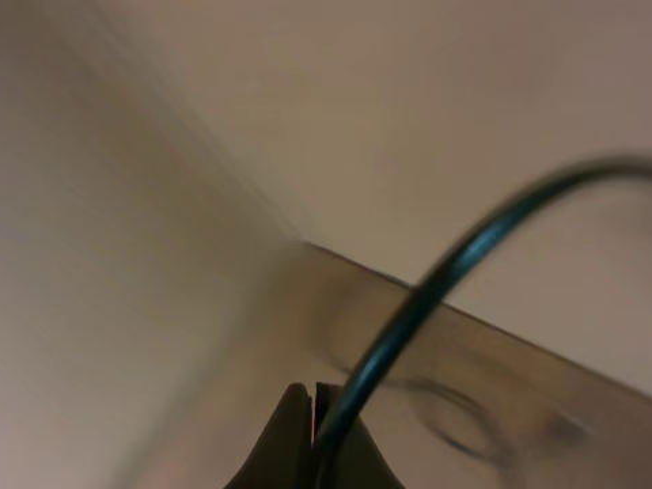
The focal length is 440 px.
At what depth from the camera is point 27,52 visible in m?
0.386

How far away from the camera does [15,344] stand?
454 mm

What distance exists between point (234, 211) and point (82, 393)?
295 millimetres

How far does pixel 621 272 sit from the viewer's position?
0.266 metres

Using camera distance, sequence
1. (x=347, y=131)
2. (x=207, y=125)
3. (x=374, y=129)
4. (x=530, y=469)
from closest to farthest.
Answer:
(x=374, y=129), (x=347, y=131), (x=530, y=469), (x=207, y=125)

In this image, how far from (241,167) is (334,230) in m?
0.140

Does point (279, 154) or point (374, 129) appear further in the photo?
point (279, 154)

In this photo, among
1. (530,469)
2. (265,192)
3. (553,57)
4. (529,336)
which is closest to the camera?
(553,57)

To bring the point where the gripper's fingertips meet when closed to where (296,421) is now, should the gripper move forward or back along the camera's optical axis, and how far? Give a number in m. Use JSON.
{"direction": "back", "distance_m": 0.021}

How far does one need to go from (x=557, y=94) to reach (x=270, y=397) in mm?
479

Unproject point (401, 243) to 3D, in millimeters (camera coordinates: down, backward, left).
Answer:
(-1, -438, -74)

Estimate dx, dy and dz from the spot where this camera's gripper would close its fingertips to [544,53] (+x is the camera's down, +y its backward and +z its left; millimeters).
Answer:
(-111, -81, -89)

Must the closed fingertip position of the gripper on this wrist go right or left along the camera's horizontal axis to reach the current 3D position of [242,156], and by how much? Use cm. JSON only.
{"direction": "left", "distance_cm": 9.3}

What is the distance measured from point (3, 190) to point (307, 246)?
382 millimetres

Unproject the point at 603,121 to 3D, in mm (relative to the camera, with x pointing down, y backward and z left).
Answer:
(-52, -186, -117)

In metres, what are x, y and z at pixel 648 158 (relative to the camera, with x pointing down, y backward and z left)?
(-0.037, -0.189, -0.138)

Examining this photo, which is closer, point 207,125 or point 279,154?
point 279,154

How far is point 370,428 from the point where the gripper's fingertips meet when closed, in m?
0.424

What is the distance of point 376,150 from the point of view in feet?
1.032

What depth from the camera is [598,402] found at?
15.88 inches

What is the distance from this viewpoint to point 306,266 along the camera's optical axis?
2.112 feet

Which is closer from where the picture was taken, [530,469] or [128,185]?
[530,469]

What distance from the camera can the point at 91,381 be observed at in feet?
1.744

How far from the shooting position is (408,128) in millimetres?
272

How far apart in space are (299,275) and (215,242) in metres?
0.129

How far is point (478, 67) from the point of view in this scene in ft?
0.661

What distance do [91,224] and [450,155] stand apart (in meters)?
0.391
